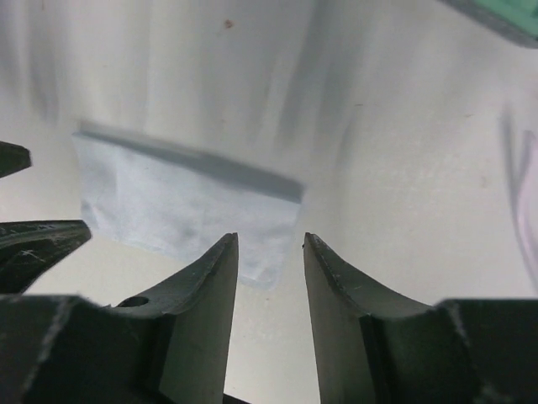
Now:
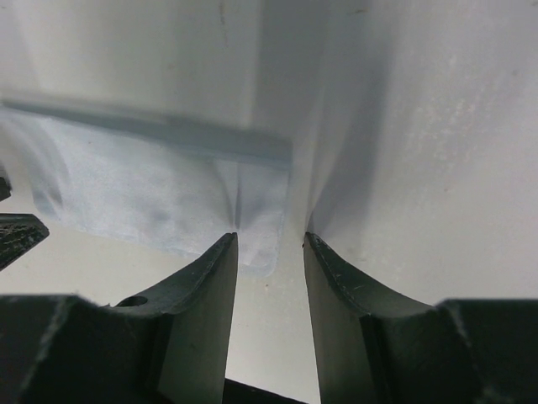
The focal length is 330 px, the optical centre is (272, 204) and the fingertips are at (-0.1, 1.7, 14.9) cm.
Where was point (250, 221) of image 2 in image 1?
[262, 242]
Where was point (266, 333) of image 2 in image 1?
[263, 345]
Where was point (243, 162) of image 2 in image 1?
[264, 195]
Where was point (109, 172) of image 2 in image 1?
[154, 194]
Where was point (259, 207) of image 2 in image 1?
[270, 232]
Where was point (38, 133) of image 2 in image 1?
[102, 156]
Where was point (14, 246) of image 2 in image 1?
[64, 249]
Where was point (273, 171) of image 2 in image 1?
[286, 203]
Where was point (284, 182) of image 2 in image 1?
[294, 214]
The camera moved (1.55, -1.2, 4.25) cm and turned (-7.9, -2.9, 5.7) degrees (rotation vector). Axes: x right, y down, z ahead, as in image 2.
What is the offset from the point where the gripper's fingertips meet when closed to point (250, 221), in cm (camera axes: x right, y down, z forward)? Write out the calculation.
Match in image 1: (262, 242)
Lens distortion: small
Corrected for the turn = (262, 242) rotated by (7.9, 2.9, -5.7) degrees = (280, 196)
Parallax in x = 280 - 250 = 30 px
Pixels from centre = 280 - 272 = 8 px
Depth = (focal length * move right - pixels from centre * move ahead) / parallax = (330 * 1.55 - 8 * 4.25) / 30 = (511.5 - 34) / 30 = 477.5 / 30 = 15.9 cm
Right of the camera = (x - centre x) * depth / focal length = (250 - 272) * 15.9 / 330 = -1.1 cm
Down from the camera = (y - centre y) * depth / focal length = (221 - 204) * 15.9 / 330 = 0.8 cm
From the fingertips = (right, down, depth) - fingertips = (-1.1, 0.8, 15.9) - (-0.1, 1.7, 14.9) = (-1.0, -0.9, 1.0) cm
Would the fingertips close on that exact spot? maybe
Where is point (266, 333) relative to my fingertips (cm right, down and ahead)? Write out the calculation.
Match in image 1: (263, 345)
Lens distortion: small
Corrected for the turn = (263, 345) rotated by (7.9, 2.9, -5.7) degrees = (291, 293)
Parallax in y = 293 - 333 = -40 px
Pixels from centre = 293 - 204 = 89 px
Depth = (focal length * move down - pixels from centre * move ahead) / parallax = (330 * (-1.2) - 89 * 4.25) / (-40) = (-396 - 378.25) / (-40) = -774.25 / (-40) = 19.4 cm
Right of the camera = (x - centre x) * depth / focal length = (266 - 272) * 19.4 / 330 = -0.4 cm
Down from the camera = (y - centre y) * depth / focal length = (333 - 204) * 19.4 / 330 = 7.6 cm
From the fingertips = (right, down, depth) - fingertips = (-0.4, 7.6, 19.4) - (-0.1, 1.7, 14.9) = (-0.3, 5.9, 4.5) cm
Would the fingertips close on that exact spot? no
